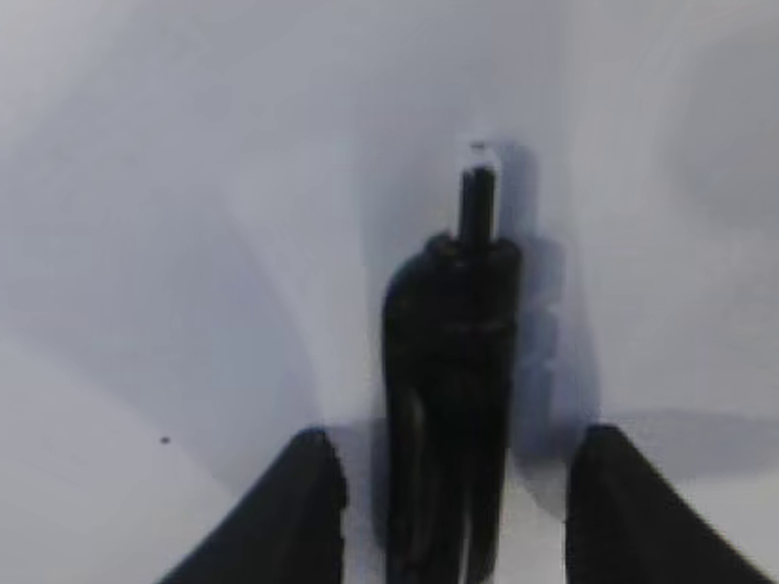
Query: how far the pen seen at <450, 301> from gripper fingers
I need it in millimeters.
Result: 27 millimeters
